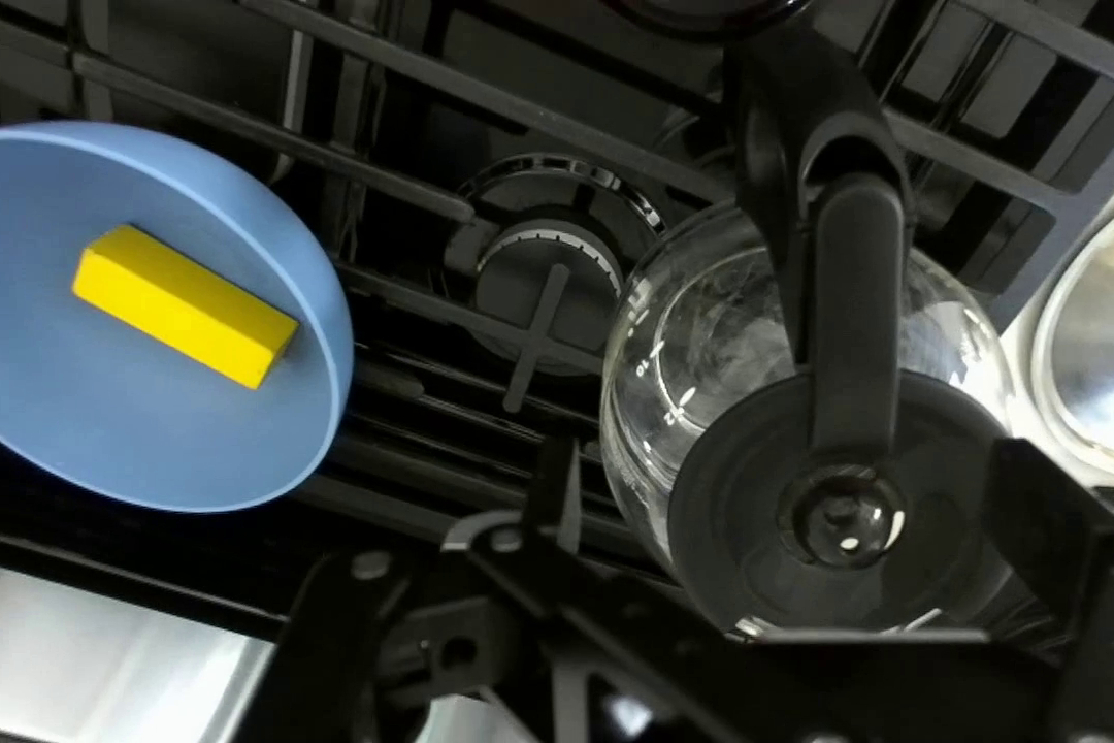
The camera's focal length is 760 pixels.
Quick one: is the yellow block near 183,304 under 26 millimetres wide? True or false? false
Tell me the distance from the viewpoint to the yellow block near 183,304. 32.2 centimetres.
